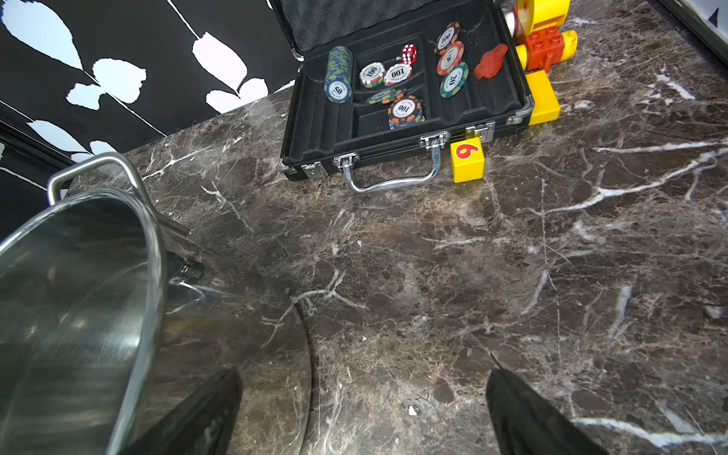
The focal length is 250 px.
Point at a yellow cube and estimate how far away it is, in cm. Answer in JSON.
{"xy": [466, 150], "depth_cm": 24.5}
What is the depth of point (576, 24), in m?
0.299
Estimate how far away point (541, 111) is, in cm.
24.8
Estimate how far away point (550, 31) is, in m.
0.263
